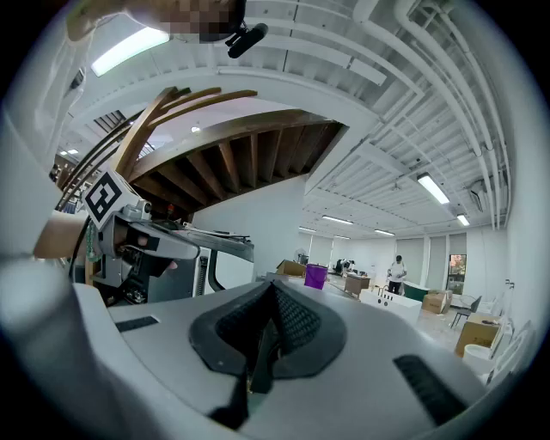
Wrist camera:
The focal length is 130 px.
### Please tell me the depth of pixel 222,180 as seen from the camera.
1.65 metres

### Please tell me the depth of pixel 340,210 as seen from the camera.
4.03 metres

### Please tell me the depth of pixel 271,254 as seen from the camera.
2.13 metres

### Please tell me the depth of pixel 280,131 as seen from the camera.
1.08 metres

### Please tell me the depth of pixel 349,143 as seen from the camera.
1.30 metres

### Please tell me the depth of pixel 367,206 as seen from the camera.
3.30 metres

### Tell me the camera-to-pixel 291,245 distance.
2.23 metres

